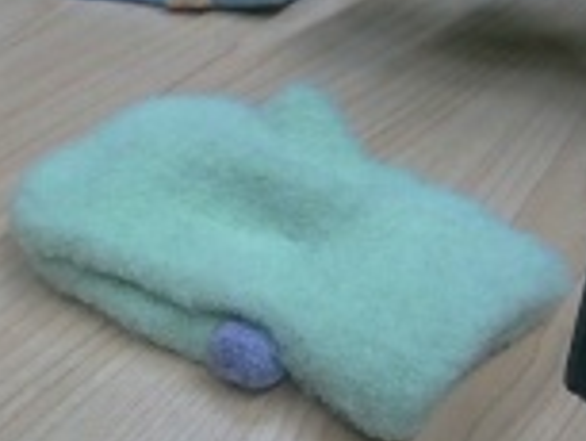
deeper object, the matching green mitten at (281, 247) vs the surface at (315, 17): the surface at (315, 17)
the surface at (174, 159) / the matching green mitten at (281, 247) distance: 3.6 centimeters
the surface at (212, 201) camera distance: 19.0 centimeters
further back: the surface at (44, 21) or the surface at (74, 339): the surface at (44, 21)
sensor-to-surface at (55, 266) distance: 18.6 centimeters
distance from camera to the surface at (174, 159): 19.7 centimeters
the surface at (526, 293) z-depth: 17.5 centimeters
